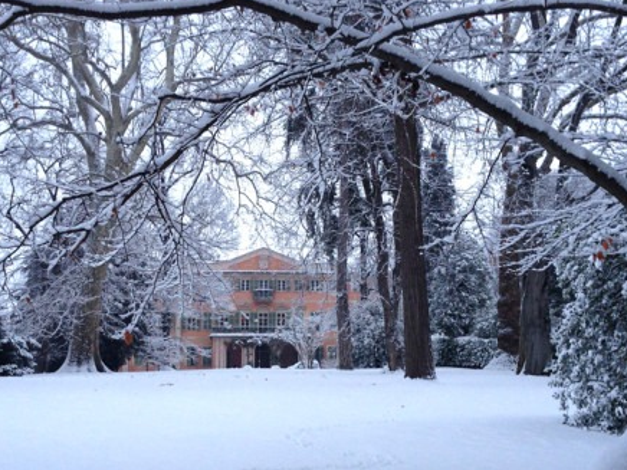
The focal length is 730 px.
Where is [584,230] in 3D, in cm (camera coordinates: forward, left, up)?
(705, -258, 4)

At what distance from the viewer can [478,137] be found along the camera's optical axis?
673 cm

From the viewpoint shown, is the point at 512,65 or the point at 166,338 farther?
the point at 166,338

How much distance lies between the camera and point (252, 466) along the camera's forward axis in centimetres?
572

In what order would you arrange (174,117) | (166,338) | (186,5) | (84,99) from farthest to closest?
1. (166,338)
2. (84,99)
3. (174,117)
4. (186,5)

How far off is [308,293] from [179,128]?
36.5m

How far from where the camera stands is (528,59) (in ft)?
22.9

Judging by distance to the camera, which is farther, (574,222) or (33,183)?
(574,222)

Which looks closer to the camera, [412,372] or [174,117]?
[174,117]

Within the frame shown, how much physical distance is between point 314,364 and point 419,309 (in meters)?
19.8

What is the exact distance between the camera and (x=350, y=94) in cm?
728

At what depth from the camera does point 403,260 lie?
13.2 meters

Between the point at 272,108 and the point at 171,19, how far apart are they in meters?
3.87

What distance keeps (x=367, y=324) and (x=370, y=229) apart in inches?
362

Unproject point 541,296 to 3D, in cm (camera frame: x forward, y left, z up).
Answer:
(1639, -505, -137)

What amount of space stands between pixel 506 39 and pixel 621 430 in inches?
159

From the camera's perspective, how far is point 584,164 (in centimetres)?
446

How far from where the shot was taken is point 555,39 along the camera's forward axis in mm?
5985

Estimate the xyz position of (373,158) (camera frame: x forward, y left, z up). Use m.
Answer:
(16.59, -1.35, 1.73)

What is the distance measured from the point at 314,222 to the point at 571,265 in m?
5.20

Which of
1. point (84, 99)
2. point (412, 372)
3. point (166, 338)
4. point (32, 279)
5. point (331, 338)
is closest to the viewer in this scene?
point (412, 372)

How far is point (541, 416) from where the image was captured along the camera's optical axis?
8.80 metres

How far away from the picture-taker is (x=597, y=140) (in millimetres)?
6768
